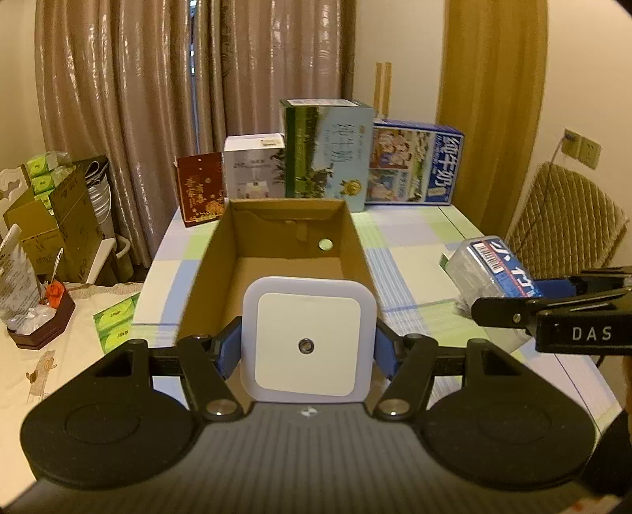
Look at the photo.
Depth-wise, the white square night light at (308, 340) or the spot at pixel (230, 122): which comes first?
the white square night light at (308, 340)
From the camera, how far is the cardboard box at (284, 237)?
55.9 centimetres
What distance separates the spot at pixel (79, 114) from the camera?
116.8 centimetres
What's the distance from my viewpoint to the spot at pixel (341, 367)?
12.5 centimetres
